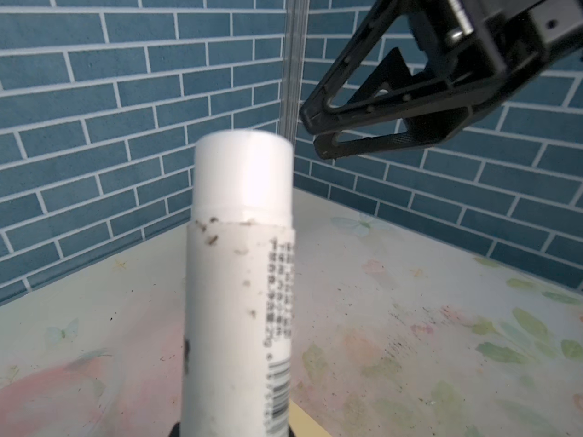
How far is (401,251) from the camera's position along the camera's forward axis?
23.49 inches

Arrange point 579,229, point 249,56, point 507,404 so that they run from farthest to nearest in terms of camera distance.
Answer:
point 249,56, point 579,229, point 507,404

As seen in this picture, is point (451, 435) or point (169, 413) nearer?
point (169, 413)

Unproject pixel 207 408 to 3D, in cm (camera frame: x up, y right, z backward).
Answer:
(-3.7, -1.7, -5.8)

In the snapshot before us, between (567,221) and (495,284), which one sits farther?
(567,221)

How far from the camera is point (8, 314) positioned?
0.36m

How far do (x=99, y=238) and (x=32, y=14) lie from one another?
1.028 ft

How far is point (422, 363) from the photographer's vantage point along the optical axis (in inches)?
15.50

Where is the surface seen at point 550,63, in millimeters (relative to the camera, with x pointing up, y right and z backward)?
(56, 100, -156)

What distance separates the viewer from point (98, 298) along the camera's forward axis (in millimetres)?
408

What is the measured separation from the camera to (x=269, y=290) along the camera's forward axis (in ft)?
0.21

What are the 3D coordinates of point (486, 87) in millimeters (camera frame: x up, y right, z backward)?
(48, 75, -150)

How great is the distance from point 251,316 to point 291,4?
0.77m

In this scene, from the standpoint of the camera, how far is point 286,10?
71.0 cm

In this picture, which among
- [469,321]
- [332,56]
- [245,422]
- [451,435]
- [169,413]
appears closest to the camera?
[245,422]

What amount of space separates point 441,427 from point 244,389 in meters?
0.35

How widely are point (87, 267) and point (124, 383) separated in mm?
242

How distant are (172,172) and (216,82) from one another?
0.19m

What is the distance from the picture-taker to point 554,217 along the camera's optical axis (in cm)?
59.7

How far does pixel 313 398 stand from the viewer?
0.33 metres

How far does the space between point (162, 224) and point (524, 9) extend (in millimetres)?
594

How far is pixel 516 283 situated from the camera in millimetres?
552

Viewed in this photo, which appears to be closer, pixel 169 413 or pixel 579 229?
pixel 169 413
